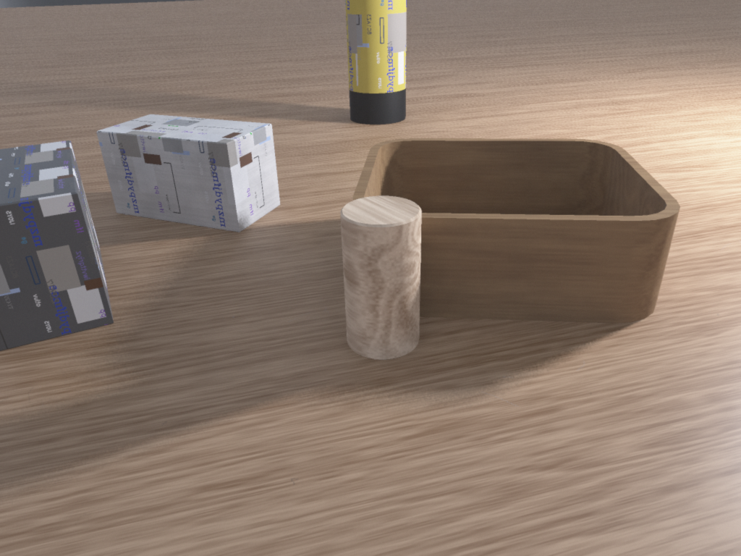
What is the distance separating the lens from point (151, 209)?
478 mm

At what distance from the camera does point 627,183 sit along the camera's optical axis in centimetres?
38.4

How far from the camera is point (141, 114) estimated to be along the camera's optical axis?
2.762ft

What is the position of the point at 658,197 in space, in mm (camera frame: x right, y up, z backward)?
(165, 46, -330)

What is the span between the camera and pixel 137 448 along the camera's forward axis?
250 millimetres

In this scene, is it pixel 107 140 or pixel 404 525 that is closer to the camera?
pixel 404 525

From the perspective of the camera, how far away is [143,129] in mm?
461

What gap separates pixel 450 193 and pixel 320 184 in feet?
0.475

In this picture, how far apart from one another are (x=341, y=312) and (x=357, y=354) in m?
0.044

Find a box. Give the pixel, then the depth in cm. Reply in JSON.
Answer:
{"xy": [192, 170], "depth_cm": 44.2}

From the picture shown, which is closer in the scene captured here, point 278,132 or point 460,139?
point 460,139

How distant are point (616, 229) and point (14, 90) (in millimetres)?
1131

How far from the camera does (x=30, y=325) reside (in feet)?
1.044

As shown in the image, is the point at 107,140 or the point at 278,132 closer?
the point at 107,140

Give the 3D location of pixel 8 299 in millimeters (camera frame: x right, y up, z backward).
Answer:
(-194, -11, -307)

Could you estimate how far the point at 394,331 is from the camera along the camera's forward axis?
29.3 centimetres

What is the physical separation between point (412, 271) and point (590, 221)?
0.099 m

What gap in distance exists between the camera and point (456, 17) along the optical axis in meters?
2.249
